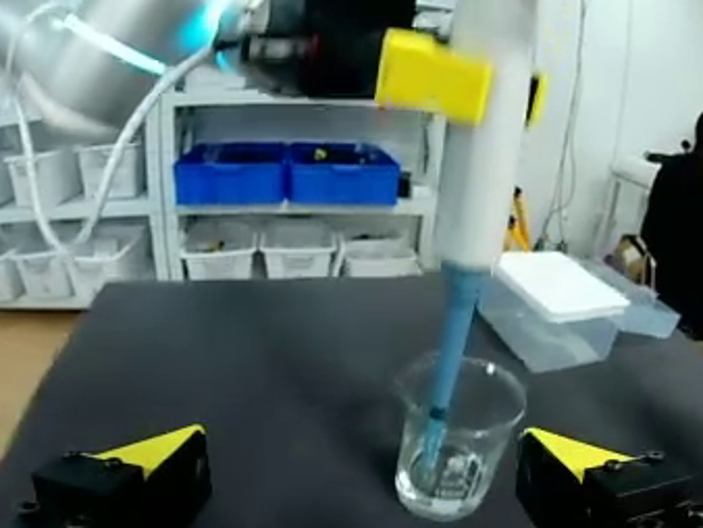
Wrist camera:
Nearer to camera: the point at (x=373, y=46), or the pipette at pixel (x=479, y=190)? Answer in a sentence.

The nearer to the camera, of the point at (x=373, y=46) and the pipette at pixel (x=479, y=190), is the pipette at pixel (x=479, y=190).

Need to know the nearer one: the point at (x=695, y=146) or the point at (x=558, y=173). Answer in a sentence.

Out of the point at (x=695, y=146) and the point at (x=558, y=173), closest to the camera is the point at (x=695, y=146).

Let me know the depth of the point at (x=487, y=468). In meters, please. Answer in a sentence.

In camera coordinates, the point at (x=487, y=468) has a depth of 0.208 m.

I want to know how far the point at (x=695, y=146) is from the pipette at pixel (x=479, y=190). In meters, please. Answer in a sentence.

The Euclidean distance from the point at (x=695, y=146) to the pipette at pixel (x=479, y=190) measures 1.653 m.

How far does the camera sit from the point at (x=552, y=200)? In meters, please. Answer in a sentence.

The range from the camera to the point at (x=552, y=200) is 2.365 m.

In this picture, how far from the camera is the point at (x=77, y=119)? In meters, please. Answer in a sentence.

The estimated depth of the point at (x=77, y=119) from the camera is 0.276 m.

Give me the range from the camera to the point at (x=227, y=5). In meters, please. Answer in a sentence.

The point at (x=227, y=5) appears at a camera distance of 0.304 m.

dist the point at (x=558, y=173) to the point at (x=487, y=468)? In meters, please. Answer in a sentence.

Taking depth into account, the point at (x=558, y=173) and the point at (x=487, y=468) are 2.462 m apart.

